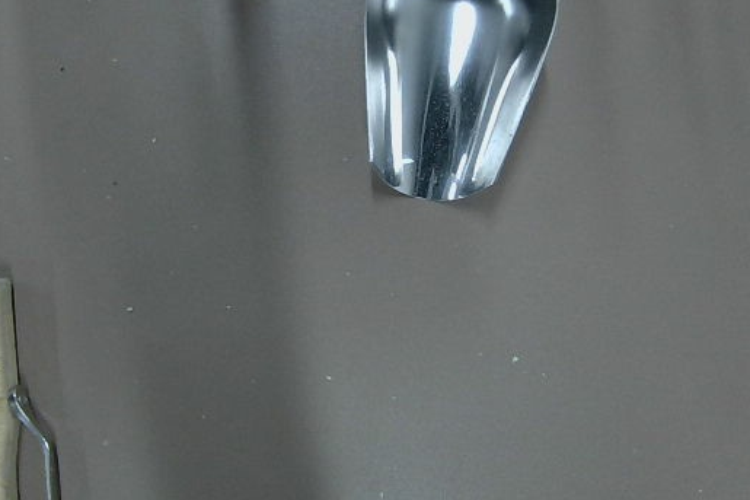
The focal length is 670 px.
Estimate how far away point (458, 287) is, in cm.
37.5
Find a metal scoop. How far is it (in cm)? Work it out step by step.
Pixel: (459, 54)
Opposite edges: (364, 37), (552, 37)
Apparent size = 552 − 364 = 188 px
Physical size ≈ 9.6 cm
Distance from the camera = focal length × physical size / apparent size = 670 × 9.6 / 188 = 34.2 cm
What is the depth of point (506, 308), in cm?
37.3
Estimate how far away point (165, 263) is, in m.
0.38
